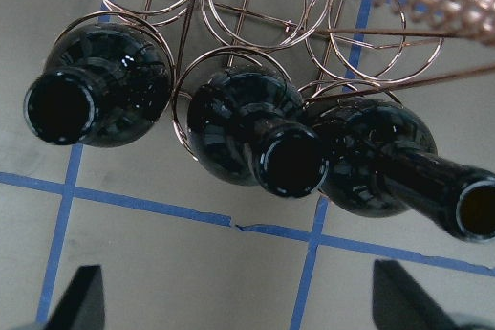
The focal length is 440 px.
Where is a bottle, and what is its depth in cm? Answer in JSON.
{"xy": [102, 90], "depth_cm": 16.6}
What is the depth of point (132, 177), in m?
0.41
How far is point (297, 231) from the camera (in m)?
0.42
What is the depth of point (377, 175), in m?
0.24
